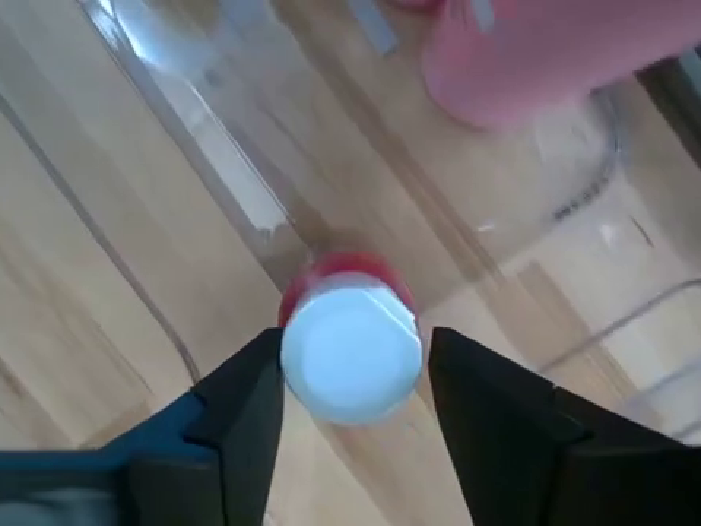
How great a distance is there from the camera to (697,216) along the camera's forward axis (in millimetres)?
194

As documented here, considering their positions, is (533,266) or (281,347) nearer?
(281,347)

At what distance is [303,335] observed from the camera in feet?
0.287

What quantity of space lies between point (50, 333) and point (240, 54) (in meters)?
0.140

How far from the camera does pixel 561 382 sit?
0.660ft

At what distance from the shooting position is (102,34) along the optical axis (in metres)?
0.175

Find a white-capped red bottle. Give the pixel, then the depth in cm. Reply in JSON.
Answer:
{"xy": [349, 344], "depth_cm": 8.8}

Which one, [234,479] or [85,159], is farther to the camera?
[85,159]

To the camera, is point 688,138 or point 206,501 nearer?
point 206,501

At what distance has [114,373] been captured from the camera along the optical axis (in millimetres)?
193

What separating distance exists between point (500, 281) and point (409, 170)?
5.8 cm

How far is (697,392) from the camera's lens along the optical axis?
0.669 feet

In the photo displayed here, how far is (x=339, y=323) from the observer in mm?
87

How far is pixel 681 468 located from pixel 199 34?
19.2 cm

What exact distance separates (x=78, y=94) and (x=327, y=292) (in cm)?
15.6

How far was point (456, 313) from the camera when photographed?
196mm

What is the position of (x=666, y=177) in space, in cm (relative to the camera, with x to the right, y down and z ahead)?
(12.3, -3.3, 19.2)

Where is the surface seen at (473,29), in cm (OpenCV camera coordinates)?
(3.2, -6.1, 12.5)
